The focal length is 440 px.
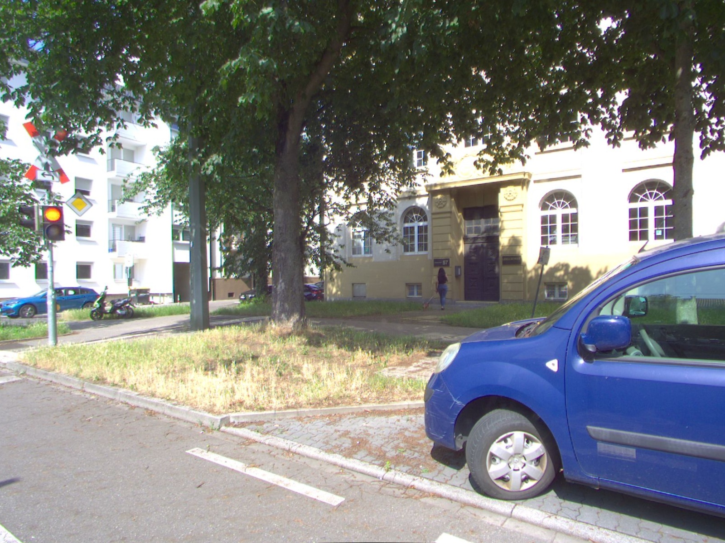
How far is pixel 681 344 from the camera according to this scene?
3.66m

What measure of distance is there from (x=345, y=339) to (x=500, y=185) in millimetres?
12879

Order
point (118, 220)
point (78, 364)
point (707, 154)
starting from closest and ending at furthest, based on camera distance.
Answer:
point (78, 364), point (707, 154), point (118, 220)

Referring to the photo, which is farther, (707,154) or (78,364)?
(707,154)

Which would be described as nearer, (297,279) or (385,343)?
(385,343)

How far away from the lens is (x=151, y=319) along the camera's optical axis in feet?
54.5

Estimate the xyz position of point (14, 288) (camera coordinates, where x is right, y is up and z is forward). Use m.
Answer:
(-21.09, -0.99, 27.29)

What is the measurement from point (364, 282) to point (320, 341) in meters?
14.8

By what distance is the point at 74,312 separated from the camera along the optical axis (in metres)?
19.1

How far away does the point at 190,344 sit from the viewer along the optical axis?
27.8 feet

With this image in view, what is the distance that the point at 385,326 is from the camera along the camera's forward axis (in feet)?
38.7

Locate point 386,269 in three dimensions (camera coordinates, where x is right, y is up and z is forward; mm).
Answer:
(1211, 107, 22853)

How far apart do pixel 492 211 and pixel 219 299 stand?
82.3 feet

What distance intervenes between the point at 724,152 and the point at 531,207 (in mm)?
11473

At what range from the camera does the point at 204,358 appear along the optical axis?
6740 mm

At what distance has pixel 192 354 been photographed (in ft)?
25.8

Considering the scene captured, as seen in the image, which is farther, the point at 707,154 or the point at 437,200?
the point at 437,200

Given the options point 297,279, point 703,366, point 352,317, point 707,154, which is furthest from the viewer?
point 352,317

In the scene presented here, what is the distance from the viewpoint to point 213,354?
306 inches

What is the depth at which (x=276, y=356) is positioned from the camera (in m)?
7.74

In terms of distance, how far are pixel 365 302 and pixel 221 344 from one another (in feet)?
37.0

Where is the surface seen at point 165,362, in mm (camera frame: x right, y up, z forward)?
(-3126, -1386, 7073)

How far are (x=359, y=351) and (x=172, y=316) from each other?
12.6m
